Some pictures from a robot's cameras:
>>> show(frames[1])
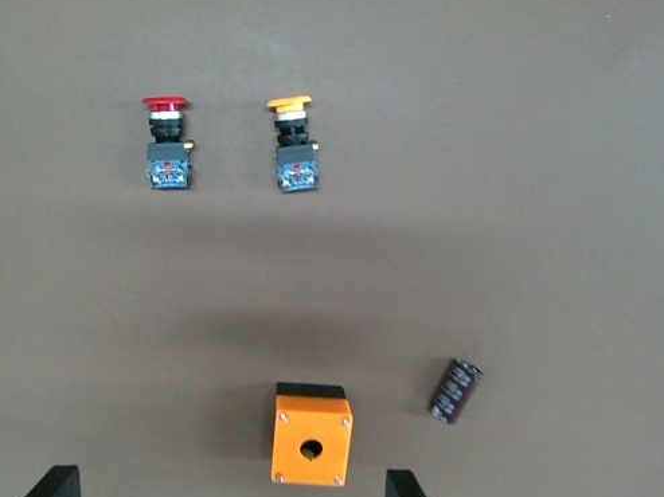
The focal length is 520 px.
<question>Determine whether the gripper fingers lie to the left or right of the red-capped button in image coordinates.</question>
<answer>right</answer>
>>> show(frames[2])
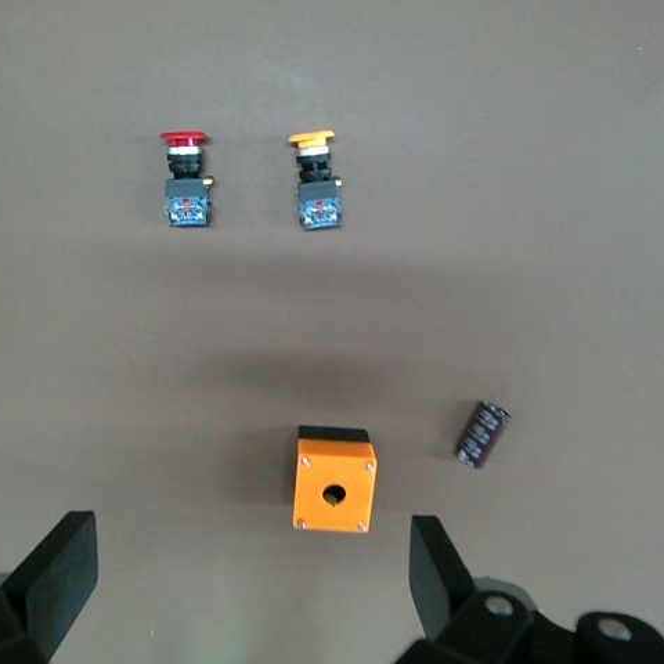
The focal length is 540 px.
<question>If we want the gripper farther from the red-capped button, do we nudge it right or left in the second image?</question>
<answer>right</answer>
